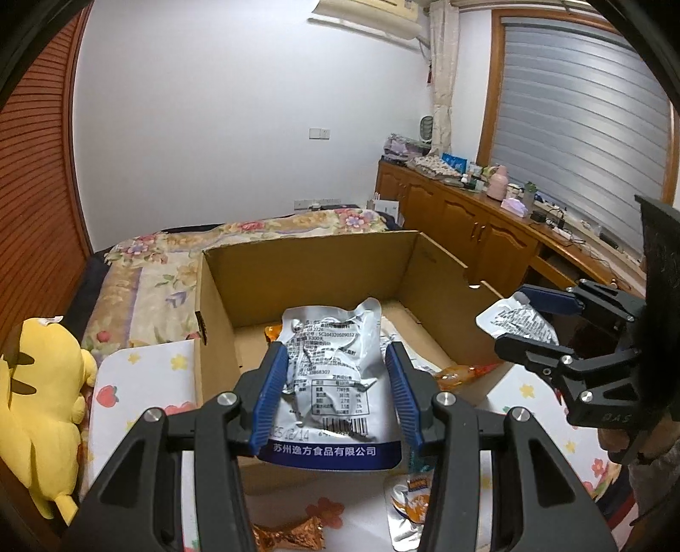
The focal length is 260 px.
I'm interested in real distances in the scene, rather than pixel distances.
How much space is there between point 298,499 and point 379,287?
0.312 meters

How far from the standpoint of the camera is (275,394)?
91 millimetres

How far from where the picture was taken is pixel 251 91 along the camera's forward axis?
138.5 centimetres

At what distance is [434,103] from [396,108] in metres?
0.371

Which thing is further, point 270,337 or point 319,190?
point 319,190

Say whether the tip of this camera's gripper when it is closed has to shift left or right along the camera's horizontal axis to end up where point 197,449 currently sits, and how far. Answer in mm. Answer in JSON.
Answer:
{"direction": "left", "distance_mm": 37}

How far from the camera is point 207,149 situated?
1505 millimetres

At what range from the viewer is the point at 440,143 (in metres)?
1.749

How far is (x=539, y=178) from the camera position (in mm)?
1263

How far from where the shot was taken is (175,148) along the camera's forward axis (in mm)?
1380

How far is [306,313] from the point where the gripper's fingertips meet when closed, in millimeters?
25

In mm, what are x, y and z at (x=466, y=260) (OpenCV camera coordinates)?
(821, -137, 1530)

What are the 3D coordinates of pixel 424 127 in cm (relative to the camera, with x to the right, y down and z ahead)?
(79.1, -140.9, 198.2)

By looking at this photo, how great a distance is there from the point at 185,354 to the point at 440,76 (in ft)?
7.627

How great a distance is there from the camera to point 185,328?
0.643 metres

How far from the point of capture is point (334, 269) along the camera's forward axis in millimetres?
348

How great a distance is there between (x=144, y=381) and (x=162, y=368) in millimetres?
32

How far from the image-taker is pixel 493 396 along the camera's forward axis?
278 millimetres

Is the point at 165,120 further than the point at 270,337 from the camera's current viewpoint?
Yes

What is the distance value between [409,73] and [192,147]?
6.201 ft

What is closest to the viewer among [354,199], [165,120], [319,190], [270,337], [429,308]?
[270,337]

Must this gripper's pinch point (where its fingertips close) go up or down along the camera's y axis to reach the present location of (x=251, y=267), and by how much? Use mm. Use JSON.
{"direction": "up", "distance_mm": 51}

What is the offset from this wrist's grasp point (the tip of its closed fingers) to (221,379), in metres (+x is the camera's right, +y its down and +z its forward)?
(-0.095, 0.046, 0.059)

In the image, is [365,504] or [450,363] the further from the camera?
[450,363]

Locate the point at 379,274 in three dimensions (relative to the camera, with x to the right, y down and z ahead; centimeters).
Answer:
(6.2, -1.2, 38.7)

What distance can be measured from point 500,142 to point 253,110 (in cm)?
181.3

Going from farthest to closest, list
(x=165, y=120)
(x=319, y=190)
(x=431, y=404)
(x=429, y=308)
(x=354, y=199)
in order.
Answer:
(x=354, y=199), (x=319, y=190), (x=165, y=120), (x=429, y=308), (x=431, y=404)
